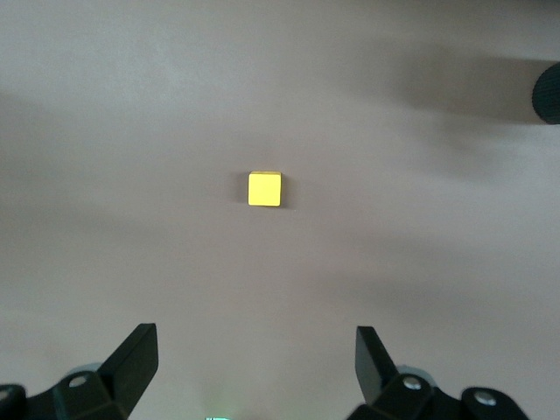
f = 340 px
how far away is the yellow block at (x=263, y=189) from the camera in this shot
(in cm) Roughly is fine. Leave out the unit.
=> 53
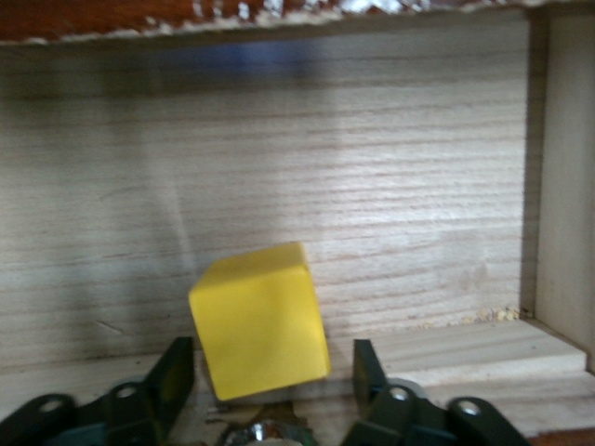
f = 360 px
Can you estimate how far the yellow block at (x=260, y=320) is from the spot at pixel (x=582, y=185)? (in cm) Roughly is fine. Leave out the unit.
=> 16
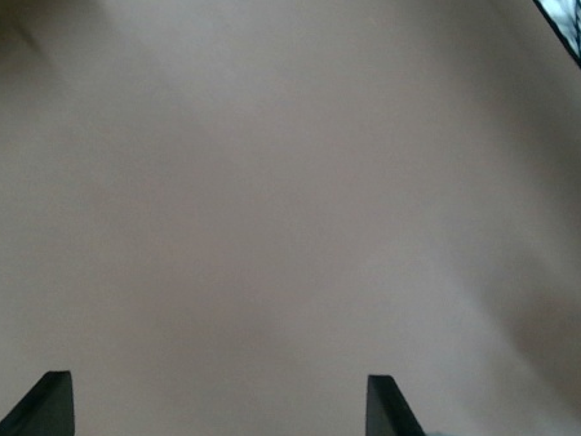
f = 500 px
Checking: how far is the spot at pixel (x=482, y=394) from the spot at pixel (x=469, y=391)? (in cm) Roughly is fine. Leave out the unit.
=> 2
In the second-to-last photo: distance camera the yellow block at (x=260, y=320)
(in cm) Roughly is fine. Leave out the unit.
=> 14
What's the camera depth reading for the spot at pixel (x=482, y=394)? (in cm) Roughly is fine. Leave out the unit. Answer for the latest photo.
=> 67
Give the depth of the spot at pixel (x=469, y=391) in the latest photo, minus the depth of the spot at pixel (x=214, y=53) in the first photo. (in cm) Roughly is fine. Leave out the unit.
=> 13
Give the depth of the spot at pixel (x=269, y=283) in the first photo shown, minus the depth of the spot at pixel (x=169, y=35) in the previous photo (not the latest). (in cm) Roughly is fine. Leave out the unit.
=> 53
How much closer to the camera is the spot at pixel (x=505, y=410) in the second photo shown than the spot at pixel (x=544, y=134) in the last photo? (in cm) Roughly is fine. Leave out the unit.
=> 48
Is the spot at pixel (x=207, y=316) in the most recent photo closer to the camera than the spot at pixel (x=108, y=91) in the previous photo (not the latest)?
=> No
